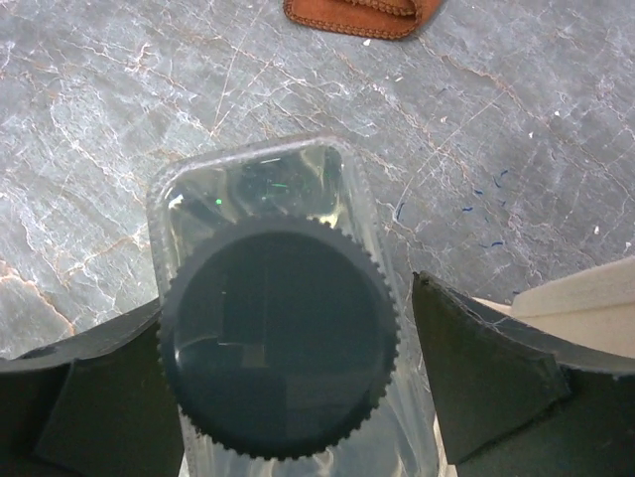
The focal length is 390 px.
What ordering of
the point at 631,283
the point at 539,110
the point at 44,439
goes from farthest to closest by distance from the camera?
the point at 539,110 > the point at 631,283 > the point at 44,439

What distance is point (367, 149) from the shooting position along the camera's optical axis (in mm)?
246

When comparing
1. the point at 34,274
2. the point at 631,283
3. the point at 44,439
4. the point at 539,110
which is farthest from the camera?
the point at 539,110

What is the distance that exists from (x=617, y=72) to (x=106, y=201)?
13.55 inches

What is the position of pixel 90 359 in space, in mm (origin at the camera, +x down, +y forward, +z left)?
(22, 70, 42)

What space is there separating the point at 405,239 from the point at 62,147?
22.2 cm

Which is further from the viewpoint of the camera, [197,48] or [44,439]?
[197,48]

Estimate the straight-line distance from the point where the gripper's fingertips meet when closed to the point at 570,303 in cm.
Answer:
10.3

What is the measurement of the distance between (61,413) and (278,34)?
10.04 inches

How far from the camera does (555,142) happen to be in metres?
0.250

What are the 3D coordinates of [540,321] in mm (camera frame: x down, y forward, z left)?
(38, 177, -103)

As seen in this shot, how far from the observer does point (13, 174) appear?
0.238 meters

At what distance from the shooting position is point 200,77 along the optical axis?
25.0 cm

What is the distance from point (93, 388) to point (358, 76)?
0.237m

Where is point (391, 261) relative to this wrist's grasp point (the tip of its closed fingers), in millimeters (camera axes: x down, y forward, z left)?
(-3, 86, -47)

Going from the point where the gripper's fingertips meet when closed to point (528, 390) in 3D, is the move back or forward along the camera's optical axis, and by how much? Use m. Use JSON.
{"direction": "back", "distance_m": 0.076}

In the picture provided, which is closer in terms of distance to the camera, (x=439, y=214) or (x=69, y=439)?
(x=69, y=439)

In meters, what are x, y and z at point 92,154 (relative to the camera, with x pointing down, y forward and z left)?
(-0.053, 0.241, 0.141)

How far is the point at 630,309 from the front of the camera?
0.123 m

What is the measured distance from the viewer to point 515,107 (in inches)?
9.95

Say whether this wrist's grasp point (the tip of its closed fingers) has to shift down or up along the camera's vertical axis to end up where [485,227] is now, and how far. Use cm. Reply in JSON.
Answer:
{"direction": "up", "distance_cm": 2.5}

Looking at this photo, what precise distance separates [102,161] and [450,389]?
0.234 meters

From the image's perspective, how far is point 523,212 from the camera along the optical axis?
0.796 feet

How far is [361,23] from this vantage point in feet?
0.836

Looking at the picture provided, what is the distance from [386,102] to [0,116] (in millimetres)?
246

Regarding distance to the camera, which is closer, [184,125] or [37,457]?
[37,457]

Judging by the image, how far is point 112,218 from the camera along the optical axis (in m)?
0.235
